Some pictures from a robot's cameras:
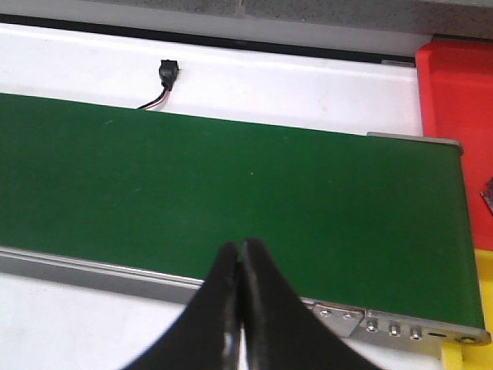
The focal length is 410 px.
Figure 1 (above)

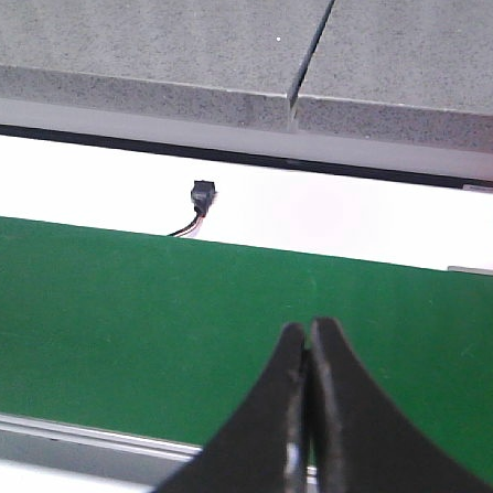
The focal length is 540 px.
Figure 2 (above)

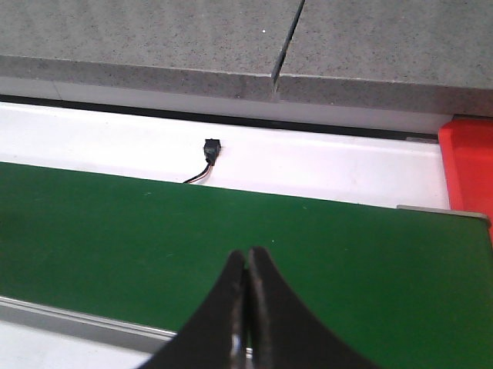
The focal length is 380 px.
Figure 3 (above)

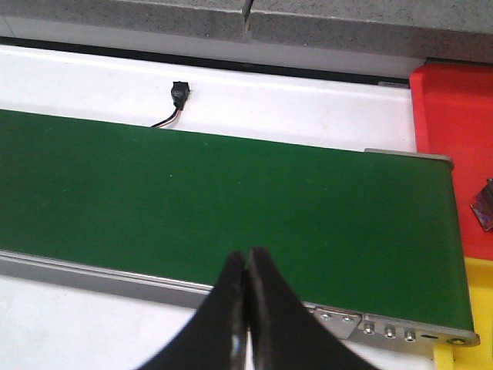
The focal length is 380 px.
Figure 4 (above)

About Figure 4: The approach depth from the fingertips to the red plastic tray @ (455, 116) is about 364 mm.
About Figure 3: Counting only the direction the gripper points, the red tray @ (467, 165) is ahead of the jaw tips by 345 mm.
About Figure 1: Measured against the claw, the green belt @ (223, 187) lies left.
